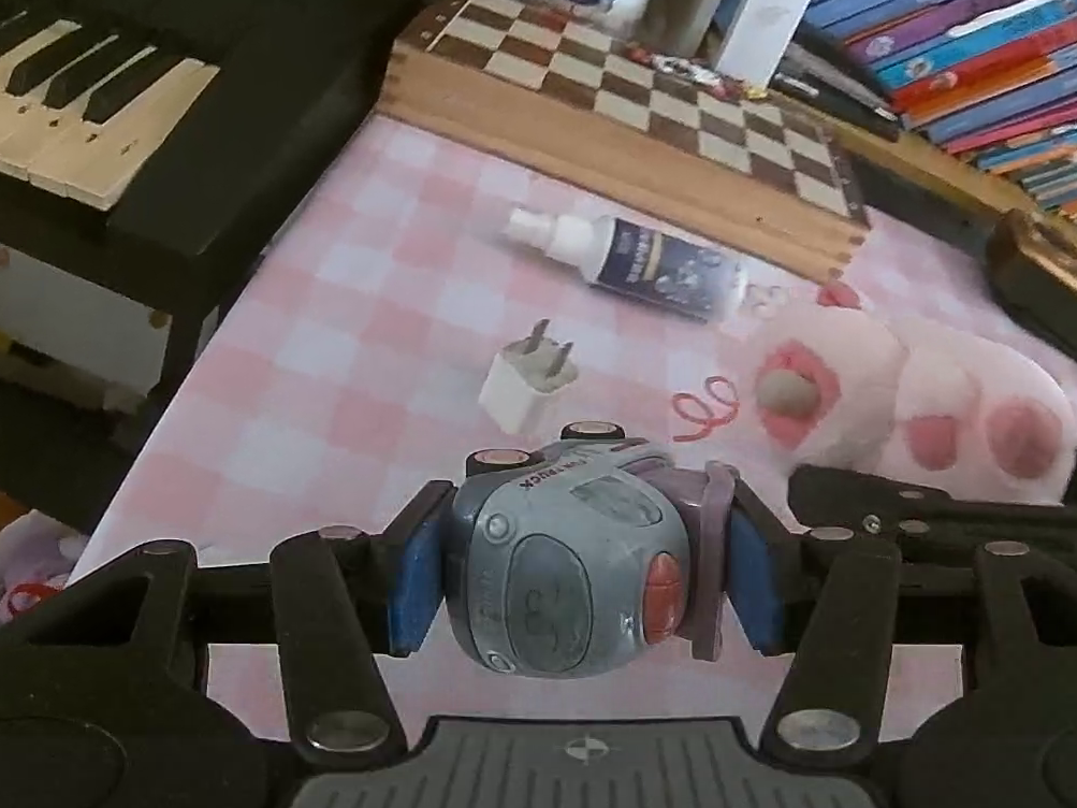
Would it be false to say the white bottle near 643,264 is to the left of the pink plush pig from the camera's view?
No.
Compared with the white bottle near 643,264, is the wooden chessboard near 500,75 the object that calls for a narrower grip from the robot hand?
No.
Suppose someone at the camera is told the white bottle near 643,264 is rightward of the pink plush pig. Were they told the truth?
No.
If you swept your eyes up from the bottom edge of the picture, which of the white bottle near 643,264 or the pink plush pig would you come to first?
The pink plush pig.
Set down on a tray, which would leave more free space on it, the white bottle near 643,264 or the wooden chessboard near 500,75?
The white bottle.
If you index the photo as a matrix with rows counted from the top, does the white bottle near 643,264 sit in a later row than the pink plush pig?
No.
